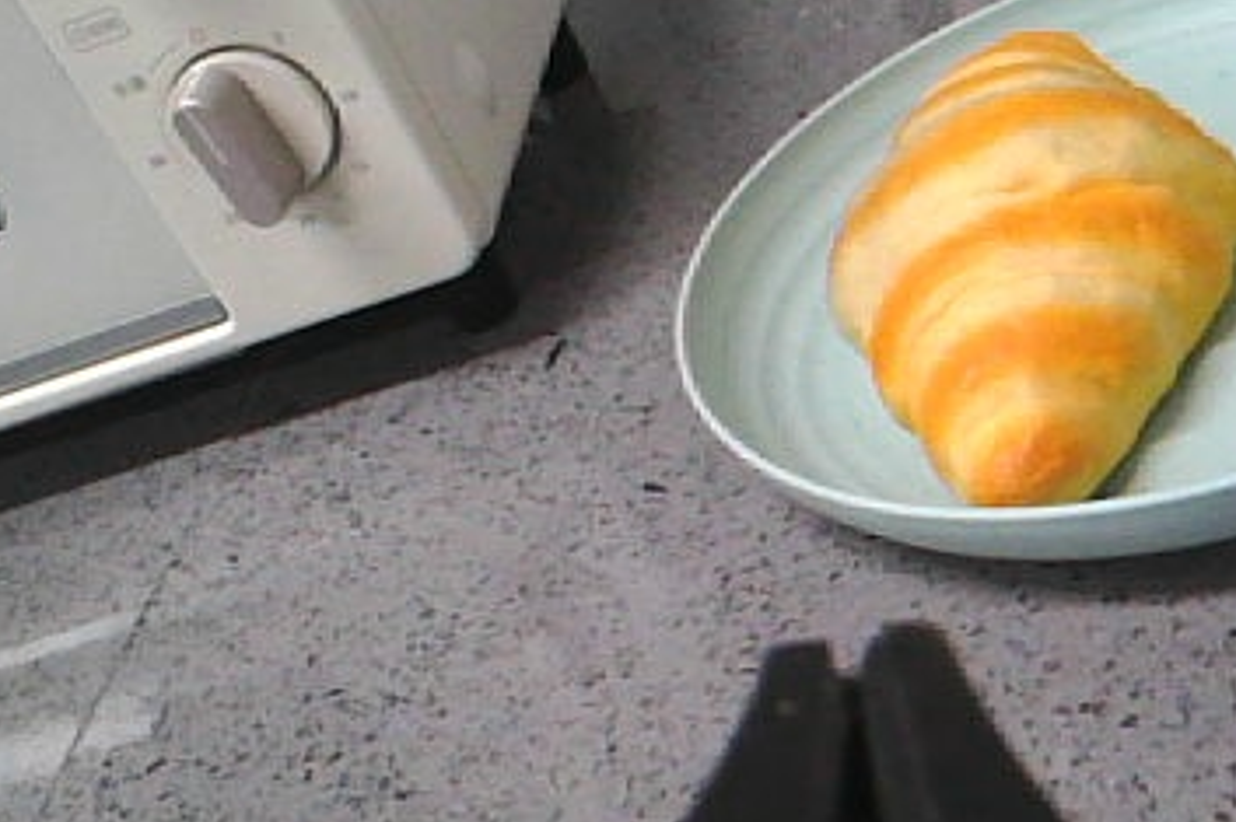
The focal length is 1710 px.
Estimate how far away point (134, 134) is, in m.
0.381
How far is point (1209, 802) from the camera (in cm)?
23.6
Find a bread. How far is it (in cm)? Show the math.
Location: (1045, 229)
Edge pixels: (911, 429), (1154, 95)
Span in pixels = √((1154 - 911)² + (429 - 95)²) = 413 px
Actual span ≈ 7.6 cm
Distance = focal length · actual span / span in pixels = 1710 · 7.6 / 413 = 31.5 cm
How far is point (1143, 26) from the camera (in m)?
0.413
